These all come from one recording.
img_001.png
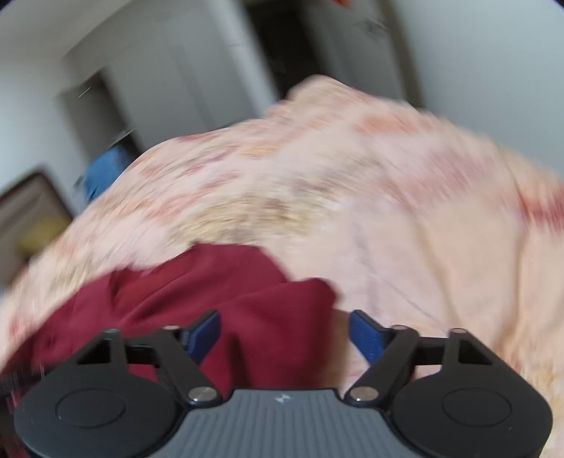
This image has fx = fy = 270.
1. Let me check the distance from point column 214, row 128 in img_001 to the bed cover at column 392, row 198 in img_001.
262.0 cm.
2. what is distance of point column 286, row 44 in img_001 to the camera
341.0 cm.
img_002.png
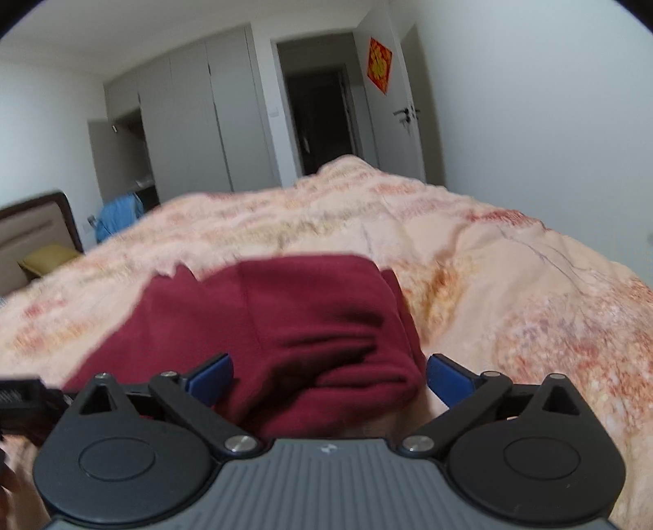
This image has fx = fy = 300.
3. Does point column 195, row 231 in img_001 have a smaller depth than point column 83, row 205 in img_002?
Yes.
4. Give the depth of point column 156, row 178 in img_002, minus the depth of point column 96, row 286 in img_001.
225.7 cm.
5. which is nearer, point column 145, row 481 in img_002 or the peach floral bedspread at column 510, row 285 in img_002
Point column 145, row 481 in img_002.
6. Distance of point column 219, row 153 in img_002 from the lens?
261.5 cm.
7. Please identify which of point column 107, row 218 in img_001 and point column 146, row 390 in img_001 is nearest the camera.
Point column 146, row 390 in img_001.
